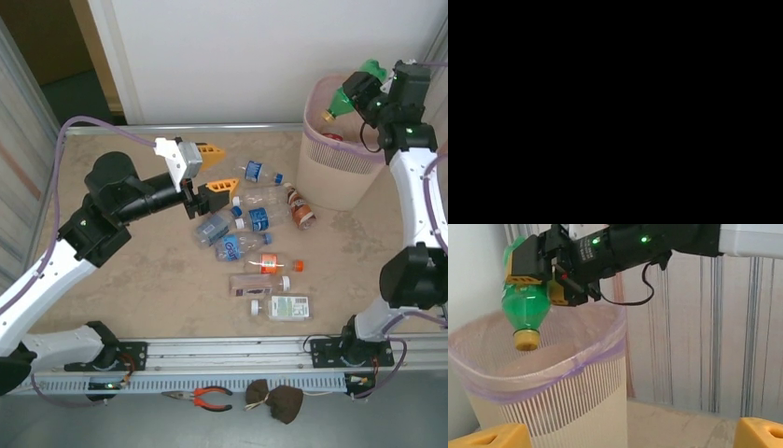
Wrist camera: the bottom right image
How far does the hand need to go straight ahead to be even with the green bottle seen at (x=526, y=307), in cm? 31.2 centimetres along the approach axis.
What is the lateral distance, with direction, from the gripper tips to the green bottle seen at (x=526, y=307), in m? Around 0.128 metres to the left.
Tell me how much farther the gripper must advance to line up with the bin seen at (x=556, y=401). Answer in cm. 28.1 centimetres along the approach axis.
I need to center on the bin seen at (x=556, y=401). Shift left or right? Confirmed: left.
